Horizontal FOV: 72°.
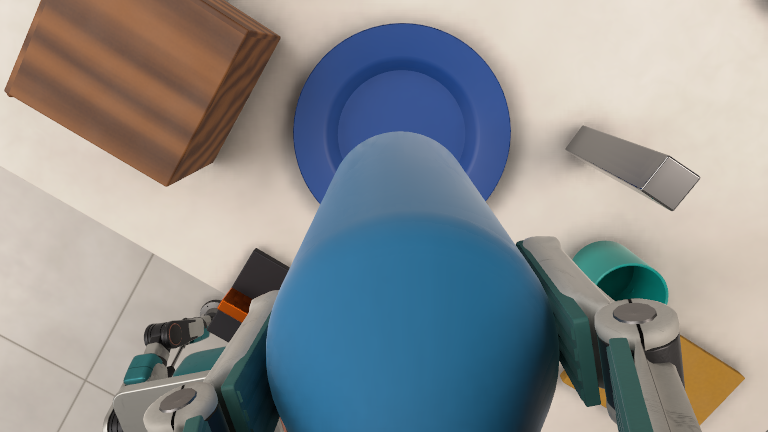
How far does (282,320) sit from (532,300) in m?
0.061

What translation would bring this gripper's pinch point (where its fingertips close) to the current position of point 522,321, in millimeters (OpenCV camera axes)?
(24, -9, -48)

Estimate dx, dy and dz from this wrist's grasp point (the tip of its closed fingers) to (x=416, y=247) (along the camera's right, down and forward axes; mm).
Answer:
(0, -25, -45)

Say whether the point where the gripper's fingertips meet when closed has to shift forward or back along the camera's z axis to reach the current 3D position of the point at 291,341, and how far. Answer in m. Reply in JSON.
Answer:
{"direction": "back", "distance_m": 0.045}

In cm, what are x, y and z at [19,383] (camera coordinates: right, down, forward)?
(-113.0, 51.9, 165.3)

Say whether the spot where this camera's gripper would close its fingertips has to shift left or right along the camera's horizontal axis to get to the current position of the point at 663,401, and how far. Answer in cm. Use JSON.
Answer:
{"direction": "right", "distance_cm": 4.4}

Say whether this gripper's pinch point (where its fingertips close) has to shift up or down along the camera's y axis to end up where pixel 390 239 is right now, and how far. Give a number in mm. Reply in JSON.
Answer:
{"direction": "up", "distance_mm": 27}

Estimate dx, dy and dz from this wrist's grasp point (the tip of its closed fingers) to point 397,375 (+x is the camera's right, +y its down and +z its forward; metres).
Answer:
(-0.005, -0.002, -0.068)

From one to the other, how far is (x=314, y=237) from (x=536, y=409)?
7.3 cm

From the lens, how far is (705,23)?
2.015 ft

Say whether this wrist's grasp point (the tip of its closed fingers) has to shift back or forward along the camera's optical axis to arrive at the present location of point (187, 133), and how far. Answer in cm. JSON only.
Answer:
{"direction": "forward", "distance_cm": 36.0}

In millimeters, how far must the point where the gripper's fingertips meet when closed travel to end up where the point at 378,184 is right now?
44

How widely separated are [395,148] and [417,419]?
0.159 m

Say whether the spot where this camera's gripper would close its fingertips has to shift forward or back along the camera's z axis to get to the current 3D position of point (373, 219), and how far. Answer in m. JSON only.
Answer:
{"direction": "back", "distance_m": 0.033}

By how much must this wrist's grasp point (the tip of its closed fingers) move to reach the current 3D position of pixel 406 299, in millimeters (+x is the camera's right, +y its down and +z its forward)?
(-3, -15, -56)

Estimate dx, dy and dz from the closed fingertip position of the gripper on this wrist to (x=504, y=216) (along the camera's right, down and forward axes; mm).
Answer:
(147, -32, 517)

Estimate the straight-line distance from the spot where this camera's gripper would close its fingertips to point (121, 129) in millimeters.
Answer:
465

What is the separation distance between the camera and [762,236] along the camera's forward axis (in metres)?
0.682

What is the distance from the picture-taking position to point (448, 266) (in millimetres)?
121

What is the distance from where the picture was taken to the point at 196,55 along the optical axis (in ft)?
1.667
